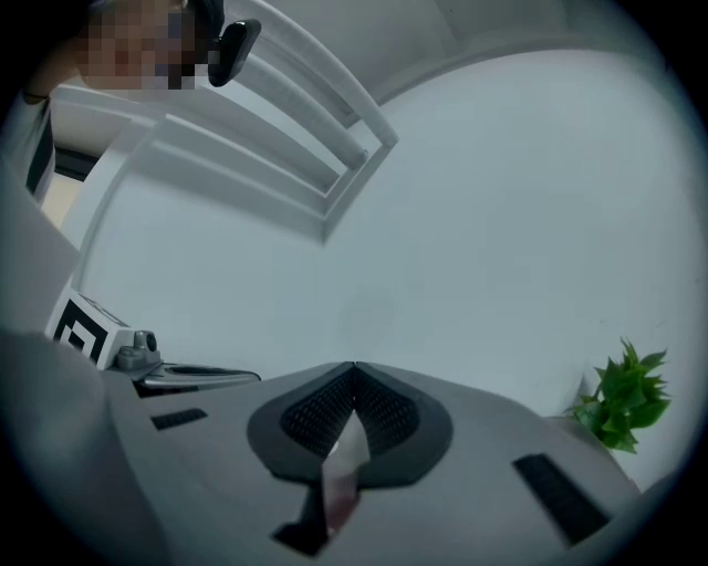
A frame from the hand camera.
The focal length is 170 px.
depth of the point at (222, 264)
Approximately 0.484 meters.

If I'm looking through this camera, how far away is the point at (252, 282)?
Approximately 0.559 meters.

How far away does the point at (227, 198) sit from the point where this was shot?
Approximately 0.516 meters.

